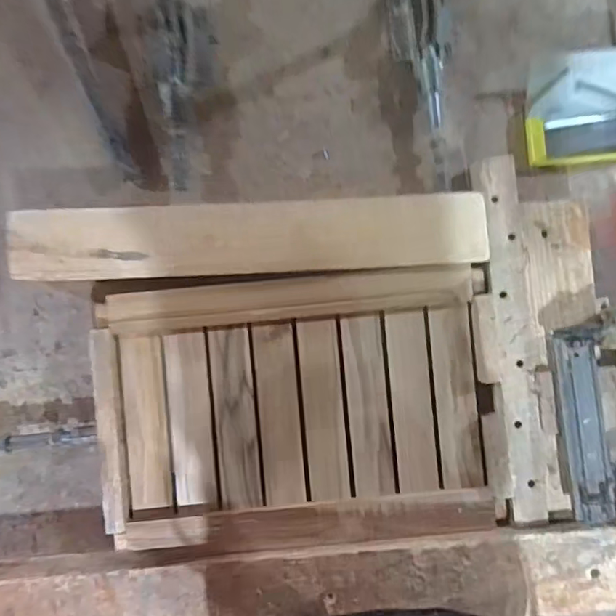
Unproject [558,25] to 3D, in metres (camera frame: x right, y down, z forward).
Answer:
(0.312, -0.351, 0.595)

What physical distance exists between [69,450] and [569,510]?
0.585m

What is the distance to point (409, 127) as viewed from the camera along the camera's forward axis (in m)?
0.595

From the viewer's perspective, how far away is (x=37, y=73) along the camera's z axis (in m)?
0.586

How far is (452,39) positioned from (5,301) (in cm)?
63.6

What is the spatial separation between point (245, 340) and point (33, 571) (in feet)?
1.194

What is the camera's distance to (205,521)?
1.858 ft

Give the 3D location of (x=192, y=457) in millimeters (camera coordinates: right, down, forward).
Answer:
(-134, 173, 573)

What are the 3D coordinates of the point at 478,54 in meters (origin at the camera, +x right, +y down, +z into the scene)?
(0.212, -0.316, 0.597)

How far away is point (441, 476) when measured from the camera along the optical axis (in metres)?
0.568

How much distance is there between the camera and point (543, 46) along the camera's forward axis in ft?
1.954

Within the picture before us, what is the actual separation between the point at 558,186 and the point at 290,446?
1.479 feet

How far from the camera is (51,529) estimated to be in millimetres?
605

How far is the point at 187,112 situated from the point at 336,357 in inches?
13.35

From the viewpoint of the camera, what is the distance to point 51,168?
0.591 meters

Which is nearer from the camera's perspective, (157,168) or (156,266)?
(156,266)

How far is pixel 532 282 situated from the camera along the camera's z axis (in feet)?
1.816

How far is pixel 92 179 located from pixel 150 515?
1.315ft

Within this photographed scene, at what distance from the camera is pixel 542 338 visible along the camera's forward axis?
554 mm

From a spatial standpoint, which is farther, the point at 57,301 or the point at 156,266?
the point at 57,301
